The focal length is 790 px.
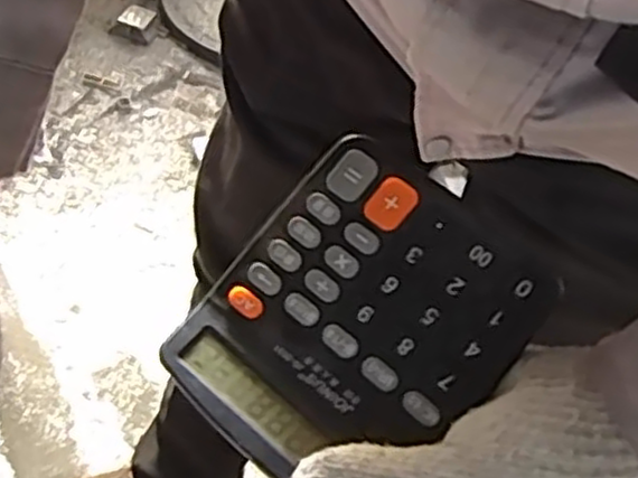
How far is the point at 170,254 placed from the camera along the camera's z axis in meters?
1.27

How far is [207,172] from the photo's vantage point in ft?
2.27

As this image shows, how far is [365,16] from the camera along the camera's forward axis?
0.49 m

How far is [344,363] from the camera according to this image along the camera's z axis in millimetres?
361

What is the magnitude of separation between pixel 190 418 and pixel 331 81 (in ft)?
1.63

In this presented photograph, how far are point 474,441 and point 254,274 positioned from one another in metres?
0.12

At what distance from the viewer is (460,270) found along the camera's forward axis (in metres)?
0.37

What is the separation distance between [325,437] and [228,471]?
2.037 ft

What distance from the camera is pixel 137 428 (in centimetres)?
105.4

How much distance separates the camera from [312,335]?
363mm

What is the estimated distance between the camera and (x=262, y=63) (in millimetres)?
574

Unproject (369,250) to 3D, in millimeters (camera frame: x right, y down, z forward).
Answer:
(20, 5, 368)

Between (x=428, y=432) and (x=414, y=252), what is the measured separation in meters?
0.08

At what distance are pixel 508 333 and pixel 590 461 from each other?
6.8 centimetres

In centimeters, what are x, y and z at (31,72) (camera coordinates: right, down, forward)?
(-12.0, -7.0, 31.3)

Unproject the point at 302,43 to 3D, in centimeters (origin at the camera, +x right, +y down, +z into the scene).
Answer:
(-1.3, -13.3, 53.9)

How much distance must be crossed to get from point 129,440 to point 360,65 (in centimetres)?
70.5

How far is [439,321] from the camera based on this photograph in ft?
1.19
